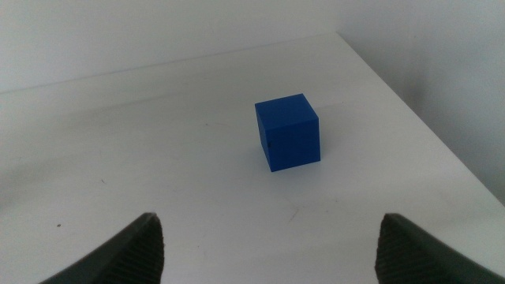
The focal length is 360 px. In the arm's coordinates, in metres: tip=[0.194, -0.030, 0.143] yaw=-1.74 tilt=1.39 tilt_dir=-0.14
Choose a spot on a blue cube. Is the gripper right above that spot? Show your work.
Blue cube: pixel (288, 119)
Where the gripper would land: below the picture
Gap right in the picture ≈ 0.016 m
Gap up in the picture ≈ 0.207 m
Picture right, in the arm's axes = (cos(yaw), sin(yaw)) = (cos(-1.74), sin(-1.74)) = (-0.168, -0.986)
Picture up, in the arm's axes = (-sin(yaw), cos(yaw)) = (0.986, -0.168)
Move = gap right · picture right + gap up · picture up = 0.016 · (-0.168, -0.986) + 0.207 · (0.986, -0.168) = (0.201, -0.051) m
Goal = tip + move = (0.194, -0.030) + (0.201, -0.051) = (0.395, -0.081) m
Distance to move = √(0.201² + (-0.051)²) = 0.207 m
Lined up (within 0.02 m)? 0.207 ≥ 0.02, so no
